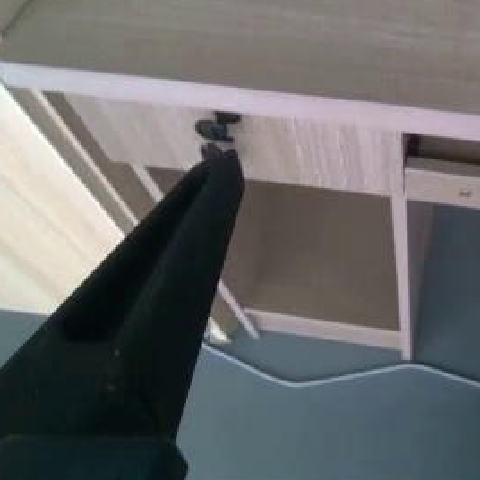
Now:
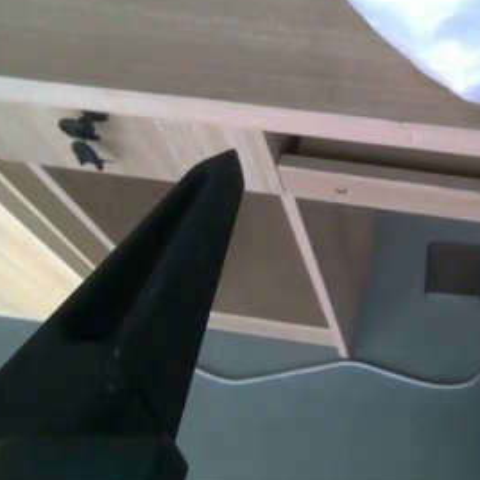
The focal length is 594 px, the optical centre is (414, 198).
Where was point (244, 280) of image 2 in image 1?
[313, 283]
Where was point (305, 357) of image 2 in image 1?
[368, 359]
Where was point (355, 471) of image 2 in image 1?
[423, 475]
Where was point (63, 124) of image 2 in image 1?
[200, 126]
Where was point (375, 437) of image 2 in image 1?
[441, 440]
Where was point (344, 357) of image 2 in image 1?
[407, 359]
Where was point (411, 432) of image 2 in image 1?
[477, 435]
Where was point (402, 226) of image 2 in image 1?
[457, 228]
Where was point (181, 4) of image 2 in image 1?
[316, 5]
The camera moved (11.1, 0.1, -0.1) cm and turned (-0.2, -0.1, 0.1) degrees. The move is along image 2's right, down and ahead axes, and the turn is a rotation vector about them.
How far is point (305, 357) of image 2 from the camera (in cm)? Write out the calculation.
Same point in image 1: (368, 359)
Lens distortion: small
Without the rotation = (368, 359) rotated by (0.2, 0.1, -0.1) degrees = (369, 357)
Parallax in x = 369 − 305 = 64 px
Pixels from centre = 369 − 414 = -45 px
Depth = (focal length × move right − pixels from centre × move ahead) ÷ parallax = (594 × 11.1 − (-45) × (-0.1)) ÷ 64 = (6593.4 − 4.5) ÷ 64 = 6588.9 ÷ 64 = 103.0 cm
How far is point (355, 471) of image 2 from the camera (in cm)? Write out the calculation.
Same point in image 1: (423, 475)
Lens distortion: small
Without the rotation = (423, 475) rotated by (0.2, 0.1, -0.1) degrees = (425, 472)
Parallax in x = 425 − 355 = 70 px
Pixels from centre = 425 − 414 = 11 px
Depth = (focal length × move right − pixels from centre × move ahead) ÷ parallax = (594 × 11.1 − 11 × (-0.1)) ÷ 70 = (6593.4 − (-1.1)) ÷ 70 = 6594.5 ÷ 70 = 94.2 cm
